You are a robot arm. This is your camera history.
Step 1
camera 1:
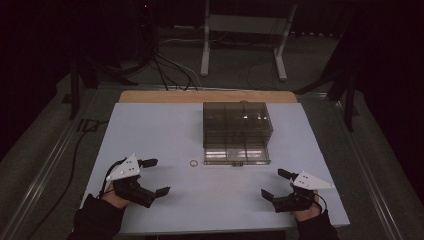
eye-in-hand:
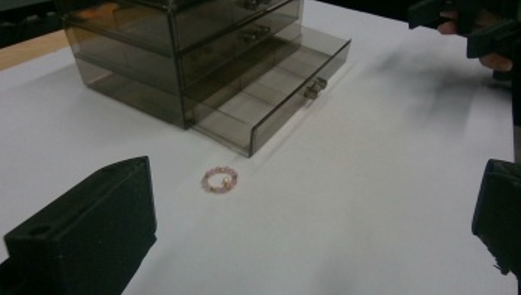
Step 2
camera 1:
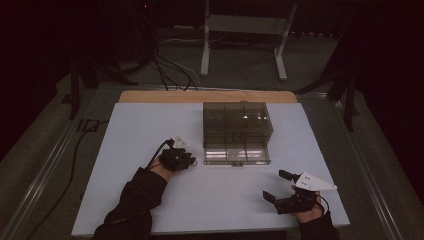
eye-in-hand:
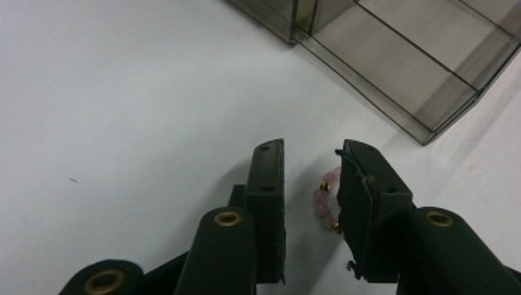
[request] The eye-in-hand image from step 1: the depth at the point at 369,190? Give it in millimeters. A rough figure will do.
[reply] approx. 253 millimetres
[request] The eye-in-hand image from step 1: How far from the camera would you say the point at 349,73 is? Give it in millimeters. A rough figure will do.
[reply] approx. 400 millimetres
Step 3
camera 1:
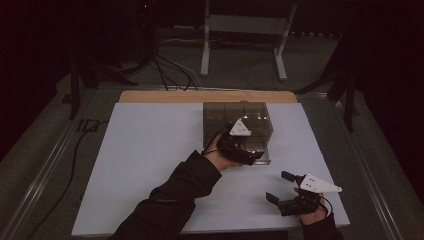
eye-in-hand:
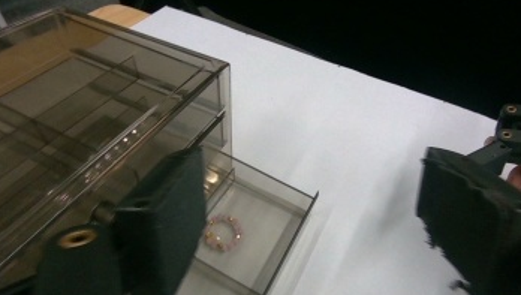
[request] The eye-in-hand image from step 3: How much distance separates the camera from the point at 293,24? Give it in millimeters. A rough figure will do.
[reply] approx. 848 millimetres
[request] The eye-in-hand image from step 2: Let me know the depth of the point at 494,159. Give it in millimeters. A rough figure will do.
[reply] approx. 116 millimetres
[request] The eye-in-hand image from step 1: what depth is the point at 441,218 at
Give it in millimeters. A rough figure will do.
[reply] approx. 235 millimetres
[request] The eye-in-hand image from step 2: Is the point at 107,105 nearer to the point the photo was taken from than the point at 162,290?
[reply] no
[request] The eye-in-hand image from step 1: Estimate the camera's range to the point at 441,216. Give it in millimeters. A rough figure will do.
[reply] approx. 237 millimetres
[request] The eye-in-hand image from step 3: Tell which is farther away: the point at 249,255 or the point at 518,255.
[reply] the point at 249,255
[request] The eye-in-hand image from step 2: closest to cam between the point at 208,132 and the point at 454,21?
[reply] the point at 208,132
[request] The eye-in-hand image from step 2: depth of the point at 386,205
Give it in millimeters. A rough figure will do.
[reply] approx. 68 millimetres
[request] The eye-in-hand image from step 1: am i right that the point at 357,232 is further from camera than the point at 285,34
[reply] no
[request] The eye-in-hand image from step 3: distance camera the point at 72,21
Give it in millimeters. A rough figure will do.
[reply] approx. 228 millimetres
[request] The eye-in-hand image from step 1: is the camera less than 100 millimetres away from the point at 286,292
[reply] no
